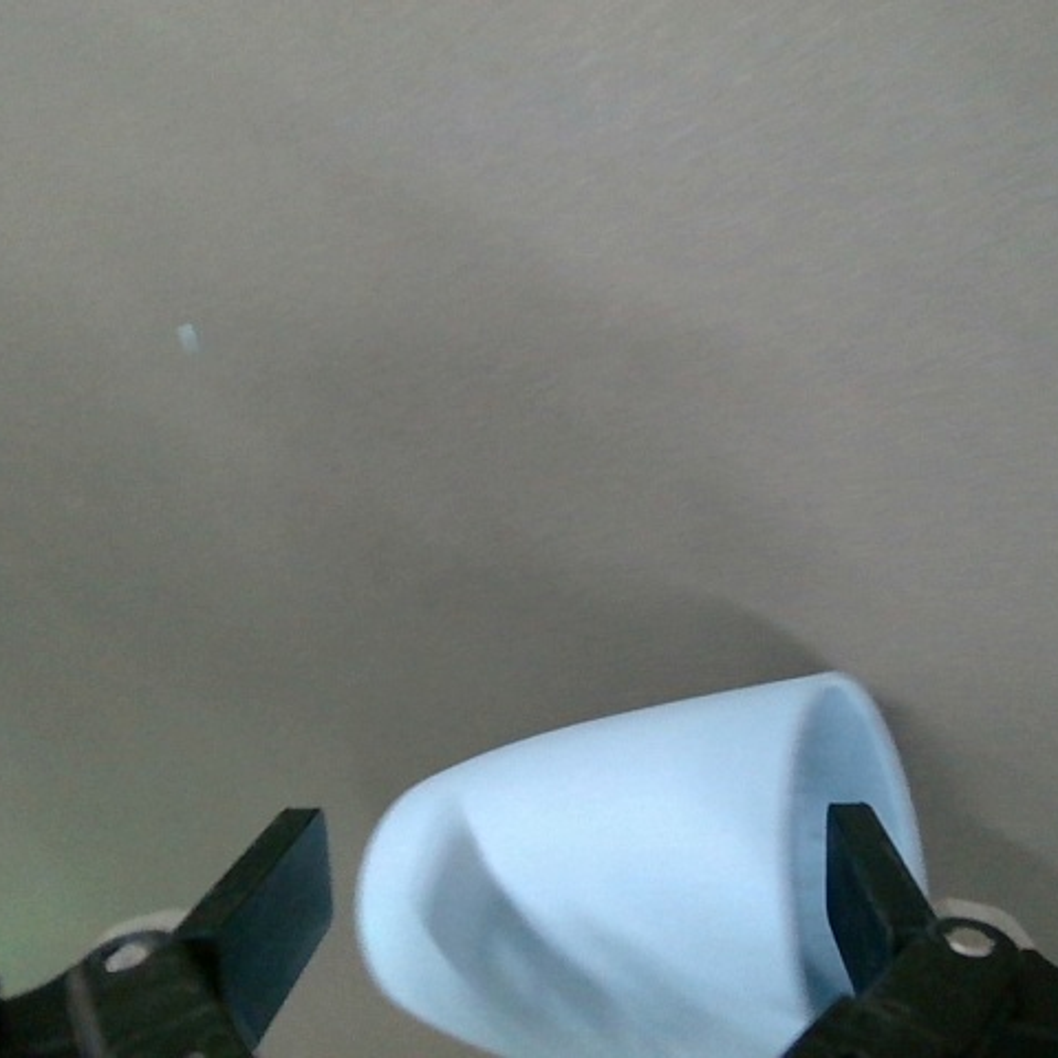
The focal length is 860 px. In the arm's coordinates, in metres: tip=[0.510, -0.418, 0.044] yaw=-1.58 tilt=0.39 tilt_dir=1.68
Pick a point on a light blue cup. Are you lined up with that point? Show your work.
Light blue cup: pixel (600, 887)
Spot straight below the gripper: (581, 861)
Offset right in the image: about 0.011 m
Offset up in the image: about 0.005 m, after correcting for the viewing angle (in raw pixels, the point is below the landing spot)
Image right, in the arm's axes = (cos(yaw), sin(yaw)) = (cos(-1.58), sin(-1.58)) = (-0.009, -1.000)
Image up, in the arm's axes = (-sin(yaw), cos(yaw)) = (1.000, -0.009)
Move = offset right * image right + offset up * image up = 0.011 * (-0.009, -1.000) + 0.005 * (1.000, -0.009) = (0.005, -0.011) m
Goal = tip + move = (0.510, -0.418) + (0.005, -0.011) = (0.515, -0.429) m
Length of the move = sqrt(0.005^2 + (-0.011)^2) = 0.012 m
Lined up (within 0.02 m)? 0.012 < 0.02, so yes
